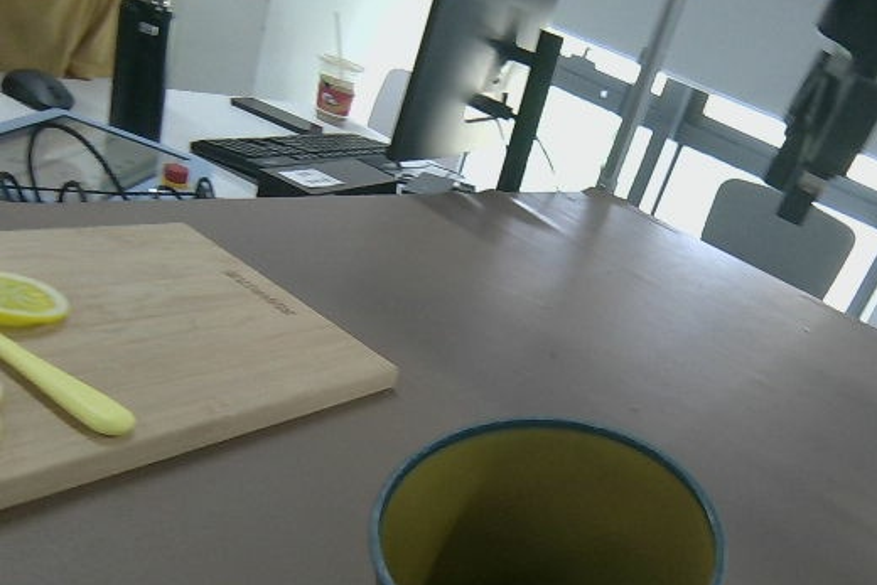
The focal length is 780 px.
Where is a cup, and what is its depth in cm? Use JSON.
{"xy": [339, 75], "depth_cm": 163.2}
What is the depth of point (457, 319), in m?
0.71
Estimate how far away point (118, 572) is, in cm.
33.6
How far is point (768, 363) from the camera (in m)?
0.93
